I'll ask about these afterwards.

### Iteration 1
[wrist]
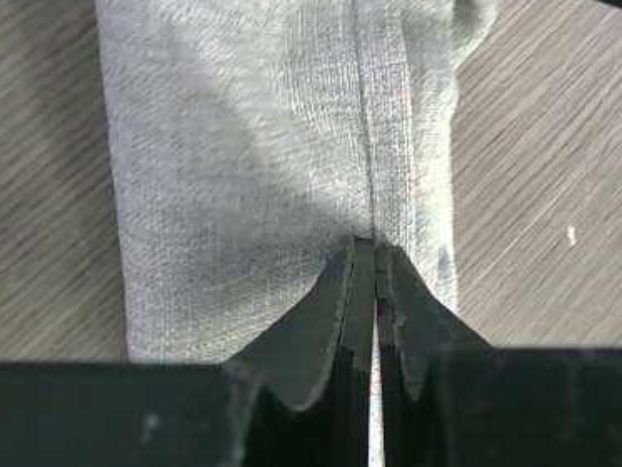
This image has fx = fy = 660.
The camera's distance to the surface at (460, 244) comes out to 0.199 m.
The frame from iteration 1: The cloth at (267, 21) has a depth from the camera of 0.130 m.
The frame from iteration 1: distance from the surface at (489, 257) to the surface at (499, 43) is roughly 0.067 m

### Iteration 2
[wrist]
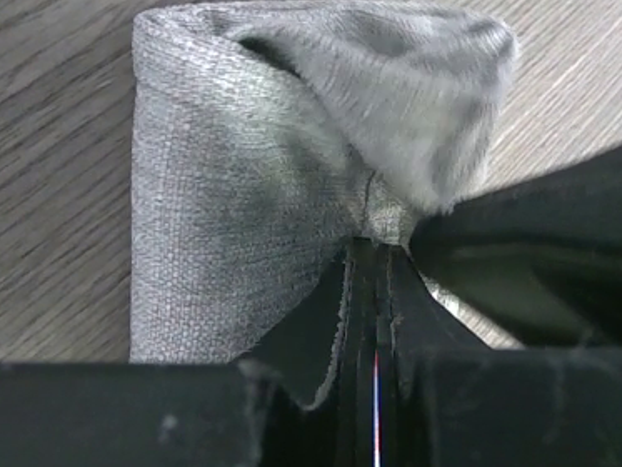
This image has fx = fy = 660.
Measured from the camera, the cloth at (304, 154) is 0.141 m away.
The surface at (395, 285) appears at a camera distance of 0.112 m.
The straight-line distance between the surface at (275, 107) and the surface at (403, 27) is 0.036 m.
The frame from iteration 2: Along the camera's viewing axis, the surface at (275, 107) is 0.134 m out.
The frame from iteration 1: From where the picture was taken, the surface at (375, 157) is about 0.143 m away.
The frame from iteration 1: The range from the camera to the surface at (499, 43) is 0.181 m.
